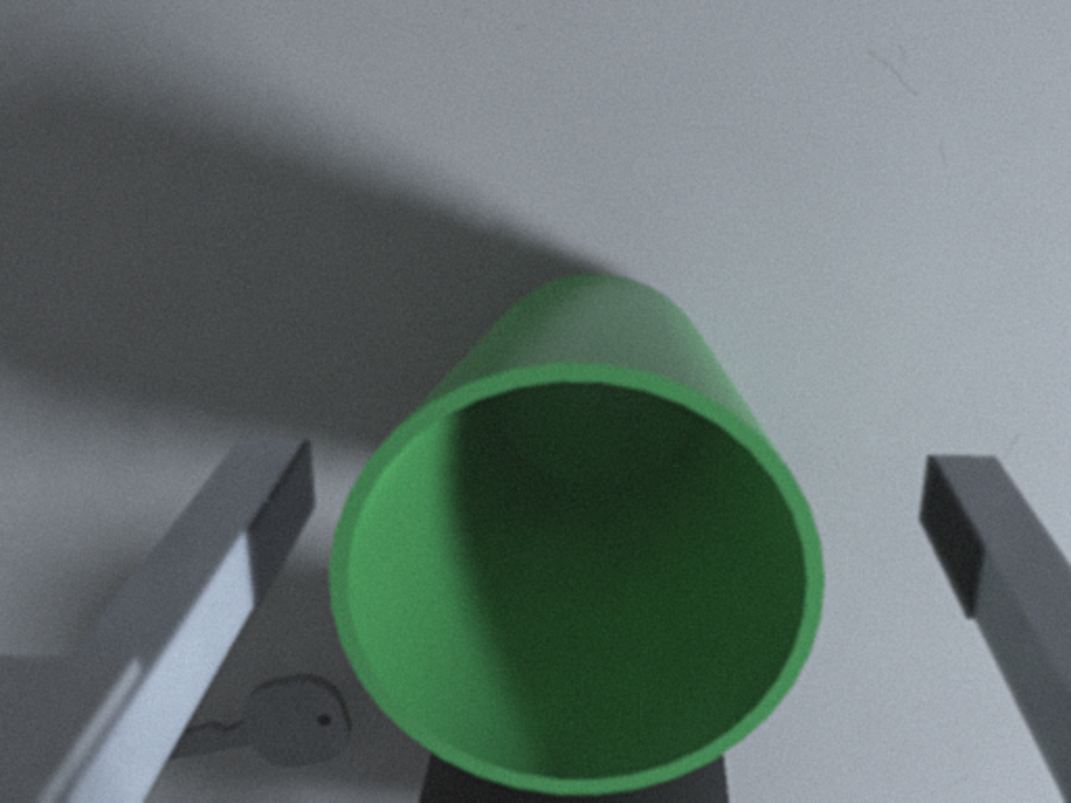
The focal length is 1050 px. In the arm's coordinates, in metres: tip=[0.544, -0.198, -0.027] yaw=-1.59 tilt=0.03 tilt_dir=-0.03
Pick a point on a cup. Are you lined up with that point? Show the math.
Cup: at (580, 551)
Spot straight below the gripper: (622, 384)
Error right in the image: about -0.009 m
Error up in the image: about -0.067 m
Image right, in the arm's axes = (cos(yaw), sin(yaw)) = (cos(-1.59), sin(-1.59)) = (-0.019, -1.000)
Image up, in the arm's axes = (-sin(yaw), cos(yaw)) = (1.000, -0.019)
Move = error right * image right + error up * image up = -0.009 * (-0.019, -1.000) + (-0.067) * (1.000, -0.019) = (-0.067, 0.010) m
Target = tip + move = (0.544, -0.198) + (-0.067, 0.010) = (0.477, -0.188) m
Length of the move = sqrt((-0.067)^2 + 0.010^2) = 0.068 m
Lined up (within 0.02 m)? 0.068 >= 0.02, so no
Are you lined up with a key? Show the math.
Key: at (280, 724)
Spot straight below the gripper: (622, 384)
Error right in the image: about -0.090 m
Error up in the image: about -0.139 m
Image right, in the arm's axes = (cos(yaw), sin(yaw)) = (cos(-1.59), sin(-1.59)) = (-0.019, -1.000)
Image up, in the arm's axes = (-sin(yaw), cos(yaw)) = (1.000, -0.019)
Move = error right * image right + error up * image up = -0.090 * (-0.019, -1.000) + (-0.139) * (1.000, -0.019) = (-0.137, 0.093) m
Target = tip + move = (0.544, -0.198) + (-0.137, 0.093) = (0.407, -0.105) m
Length of the move = sqrt((-0.137)^2 + 0.093^2) = 0.166 m
Lined up (within 0.02 m)? 0.166 >= 0.02, so no
